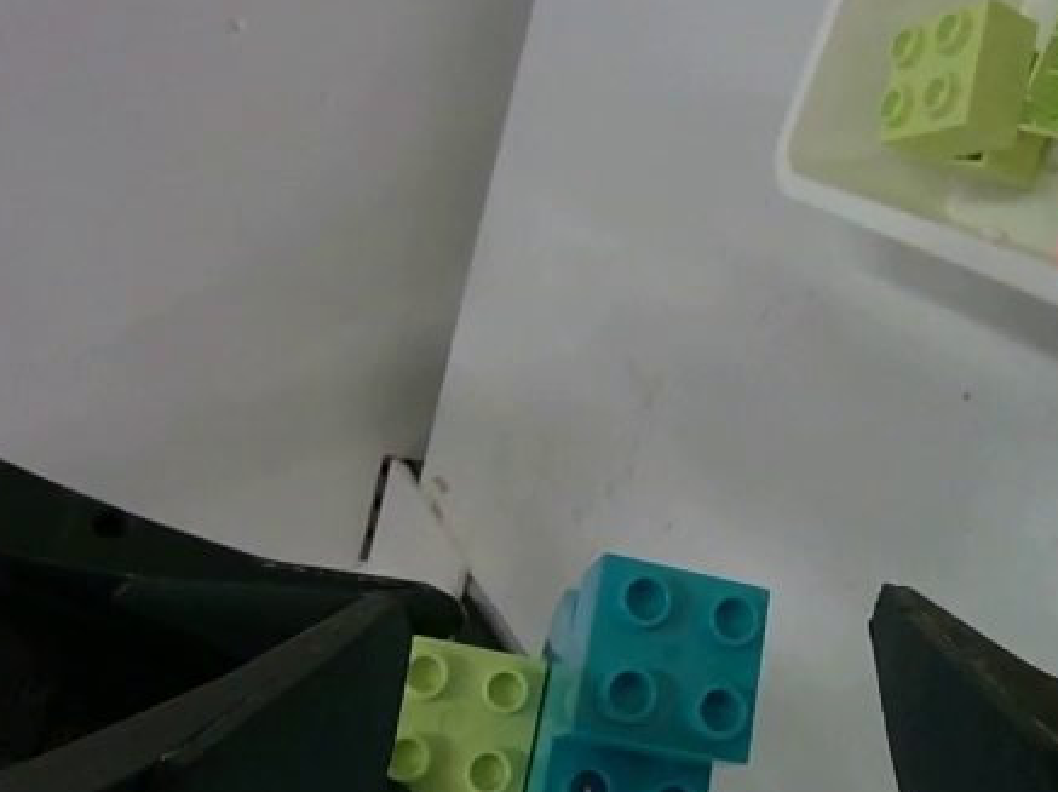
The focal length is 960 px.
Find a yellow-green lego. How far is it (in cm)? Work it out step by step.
Pixel: (955, 66)
Opposite edges: (893, 66), (1026, 91)
Span in pixels = √((1026 − 893)² + (91 − 66)²) = 135 px
Real span ≈ 3.5 cm
Depth = focal length × real span ÷ span in pixels = 960 × 3.5 ÷ 135 = 24.9 cm
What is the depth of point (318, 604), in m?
0.199
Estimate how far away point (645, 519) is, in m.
0.430
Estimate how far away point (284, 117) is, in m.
0.638
